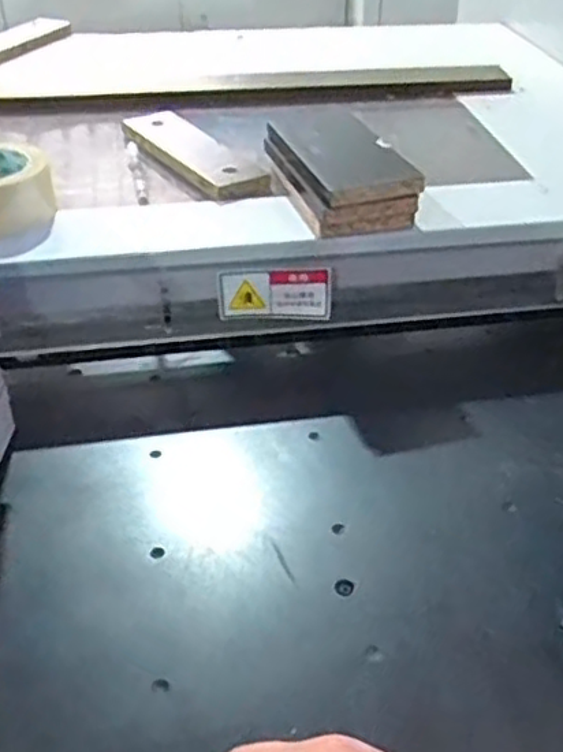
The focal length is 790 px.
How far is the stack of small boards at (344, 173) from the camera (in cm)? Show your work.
Edges: (277, 174), (423, 174)
Physical span ≈ 13.8 cm
Span in pixels = 423 − 277 = 146 px
Distance = focal length × physical span ÷ span in pixels = 790 × 13.8 ÷ 146 = 74.7 cm
